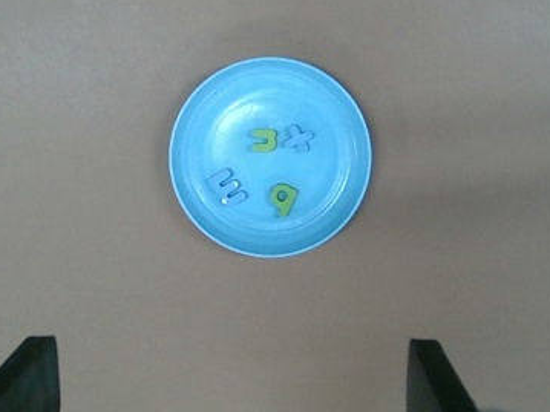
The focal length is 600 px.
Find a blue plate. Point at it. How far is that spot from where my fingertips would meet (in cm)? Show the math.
Where the fingertips would meet: pixel (232, 373), depth ≈ 16.4 cm
Blue plate: pixel (270, 141), depth ≈ 60.5 cm
Ahead = object depth − fingertip depth = 60.5 − 16.4 = 44.1 cm
Right of the fingertips ≈ 1.1 cm
Down from the fingertips ≈ -7.0 cm
Total distance = √(ahead² + right² + down²) = √(44.1² + 1.1² + (-7.0)²) = 44.7 cm
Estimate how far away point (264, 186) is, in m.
0.610
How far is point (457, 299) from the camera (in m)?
0.632
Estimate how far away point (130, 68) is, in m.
0.602
